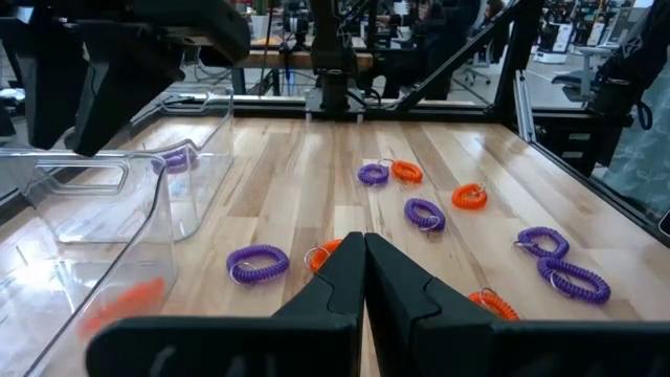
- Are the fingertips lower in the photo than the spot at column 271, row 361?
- No
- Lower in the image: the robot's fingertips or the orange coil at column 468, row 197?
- The robot's fingertips
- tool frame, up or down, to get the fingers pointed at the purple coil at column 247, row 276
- Down
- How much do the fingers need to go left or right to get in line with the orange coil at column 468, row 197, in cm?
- Right by 15.4 centimetres
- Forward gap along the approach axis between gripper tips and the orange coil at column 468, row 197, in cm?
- Roughly 30.5 centimetres
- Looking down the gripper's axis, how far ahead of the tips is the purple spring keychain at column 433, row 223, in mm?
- Roughly 244 millimetres
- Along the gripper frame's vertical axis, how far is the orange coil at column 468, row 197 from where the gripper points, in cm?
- Down by 9.7 centimetres
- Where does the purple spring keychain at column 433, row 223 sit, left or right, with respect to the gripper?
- Right
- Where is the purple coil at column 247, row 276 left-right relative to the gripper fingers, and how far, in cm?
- Left by 8.9 centimetres
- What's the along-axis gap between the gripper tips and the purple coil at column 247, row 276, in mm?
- Roughly 154 millimetres
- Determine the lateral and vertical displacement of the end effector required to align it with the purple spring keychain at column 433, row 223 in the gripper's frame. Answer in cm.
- Right by 9.5 centimetres, down by 10.5 centimetres
